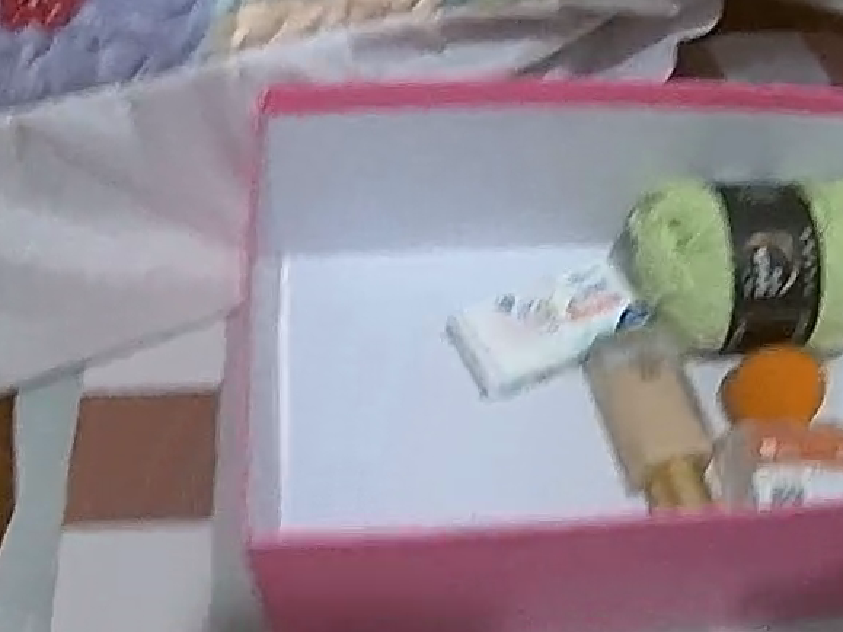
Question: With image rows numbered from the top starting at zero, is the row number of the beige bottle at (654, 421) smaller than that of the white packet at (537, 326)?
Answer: No

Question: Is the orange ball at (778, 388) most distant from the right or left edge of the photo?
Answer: Left

